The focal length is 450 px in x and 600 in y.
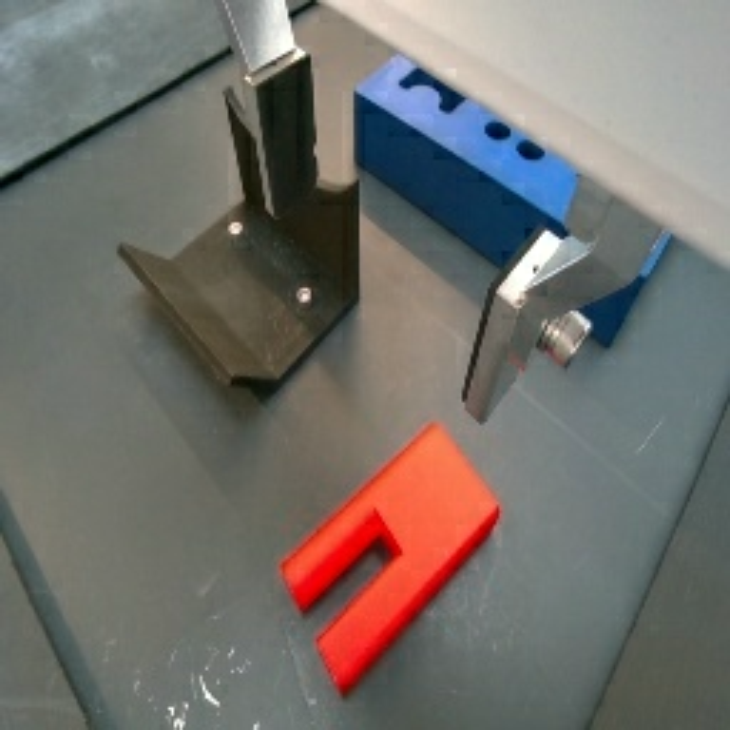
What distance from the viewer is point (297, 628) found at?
216 mm

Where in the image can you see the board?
(486, 172)

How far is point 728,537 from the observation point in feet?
0.682

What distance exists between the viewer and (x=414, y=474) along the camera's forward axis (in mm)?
230

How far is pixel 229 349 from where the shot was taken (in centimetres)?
26.4

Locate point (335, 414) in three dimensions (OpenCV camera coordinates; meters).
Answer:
(-0.013, 0.023, 0.270)

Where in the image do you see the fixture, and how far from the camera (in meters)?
(258, 286), 0.309 meters

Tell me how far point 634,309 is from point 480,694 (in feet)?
0.722

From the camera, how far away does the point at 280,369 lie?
277 millimetres

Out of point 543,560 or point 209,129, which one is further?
point 209,129

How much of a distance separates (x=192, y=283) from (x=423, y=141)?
0.181m

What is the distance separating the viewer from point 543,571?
0.226 metres

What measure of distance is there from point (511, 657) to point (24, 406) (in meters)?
0.301

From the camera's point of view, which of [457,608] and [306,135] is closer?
[306,135]

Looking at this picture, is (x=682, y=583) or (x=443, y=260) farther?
(x=443, y=260)

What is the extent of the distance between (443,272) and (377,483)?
0.470 feet

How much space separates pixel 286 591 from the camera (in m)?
0.224

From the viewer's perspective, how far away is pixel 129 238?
13.55 inches

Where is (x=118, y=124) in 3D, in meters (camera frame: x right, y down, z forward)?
(-0.226, -0.171, 0.417)
